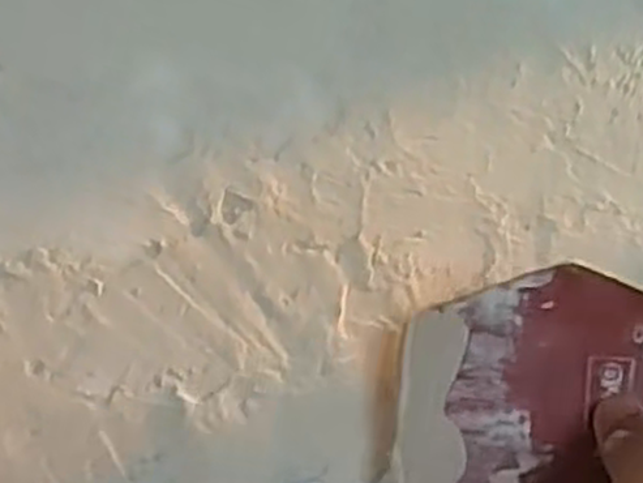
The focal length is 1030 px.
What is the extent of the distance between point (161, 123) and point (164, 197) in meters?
0.024

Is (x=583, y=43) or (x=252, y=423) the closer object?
(x=252, y=423)

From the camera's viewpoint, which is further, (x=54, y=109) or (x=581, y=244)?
(x=581, y=244)

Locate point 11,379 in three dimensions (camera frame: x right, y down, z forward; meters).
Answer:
(-0.095, 0.043, 0.323)

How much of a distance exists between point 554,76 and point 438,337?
0.113 m

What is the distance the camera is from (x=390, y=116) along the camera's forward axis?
0.362m

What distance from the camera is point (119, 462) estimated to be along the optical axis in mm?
331

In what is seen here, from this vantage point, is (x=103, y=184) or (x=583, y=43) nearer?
(x=103, y=184)

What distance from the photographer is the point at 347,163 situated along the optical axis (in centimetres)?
35.6

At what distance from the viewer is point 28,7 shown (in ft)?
1.065

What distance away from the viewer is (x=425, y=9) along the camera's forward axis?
0.366 m

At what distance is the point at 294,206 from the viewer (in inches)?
13.77

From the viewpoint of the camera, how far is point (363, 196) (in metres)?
0.358

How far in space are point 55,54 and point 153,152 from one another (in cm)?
4.1

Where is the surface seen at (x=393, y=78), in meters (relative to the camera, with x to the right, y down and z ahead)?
(0.025, -0.056, 0.362)

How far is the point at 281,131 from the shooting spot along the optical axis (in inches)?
13.75

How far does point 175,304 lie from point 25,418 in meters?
0.058

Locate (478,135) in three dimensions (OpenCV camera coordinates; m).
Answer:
(0.057, -0.038, 0.373)

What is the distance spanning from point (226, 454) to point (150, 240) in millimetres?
75

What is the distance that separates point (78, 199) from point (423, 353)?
0.397 ft

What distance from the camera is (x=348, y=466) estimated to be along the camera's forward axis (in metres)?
0.356
